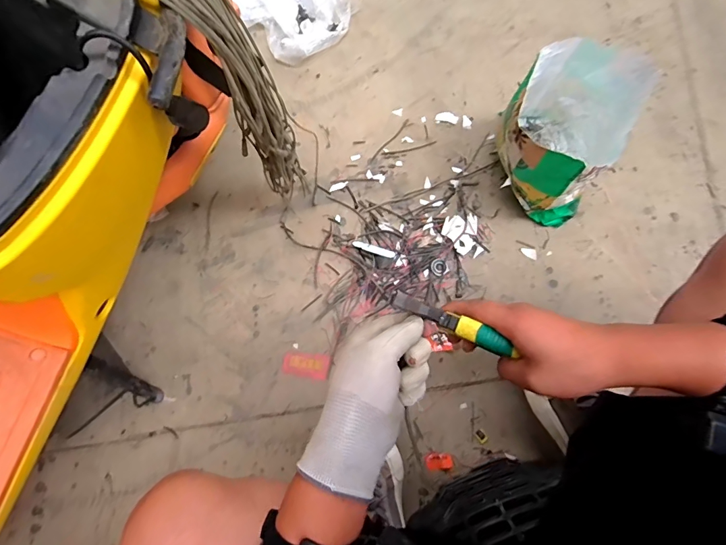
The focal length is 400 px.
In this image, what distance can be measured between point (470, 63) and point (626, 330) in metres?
0.828

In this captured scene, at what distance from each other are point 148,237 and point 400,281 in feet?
1.831

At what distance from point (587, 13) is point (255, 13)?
0.813 meters

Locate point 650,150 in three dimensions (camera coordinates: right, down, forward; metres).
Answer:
(0.629, -0.267, 0.906)

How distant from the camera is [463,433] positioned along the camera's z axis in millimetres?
753

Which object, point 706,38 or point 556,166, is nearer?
point 556,166

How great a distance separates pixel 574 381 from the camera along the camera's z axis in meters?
0.336

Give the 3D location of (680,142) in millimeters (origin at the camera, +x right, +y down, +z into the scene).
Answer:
(699, -287, 916)

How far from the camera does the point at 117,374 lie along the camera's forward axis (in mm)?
725

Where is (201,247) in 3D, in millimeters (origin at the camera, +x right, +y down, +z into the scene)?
(-350, -54, 857)

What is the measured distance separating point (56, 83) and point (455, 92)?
2.715ft

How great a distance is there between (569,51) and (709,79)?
19.71 inches

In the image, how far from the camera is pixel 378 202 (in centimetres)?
88.4

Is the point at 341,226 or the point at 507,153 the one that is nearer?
the point at 507,153

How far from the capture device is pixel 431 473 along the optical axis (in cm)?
75.1

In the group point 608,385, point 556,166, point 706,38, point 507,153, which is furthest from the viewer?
point 706,38

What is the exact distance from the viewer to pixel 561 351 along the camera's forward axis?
0.340 meters

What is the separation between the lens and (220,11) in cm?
39.9

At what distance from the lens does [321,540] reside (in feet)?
0.927

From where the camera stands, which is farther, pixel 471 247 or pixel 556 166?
pixel 471 247

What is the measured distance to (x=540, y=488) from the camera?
617 mm

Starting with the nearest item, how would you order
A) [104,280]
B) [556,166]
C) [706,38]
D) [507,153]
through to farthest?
[104,280] → [556,166] → [507,153] → [706,38]

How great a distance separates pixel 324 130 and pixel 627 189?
678 millimetres
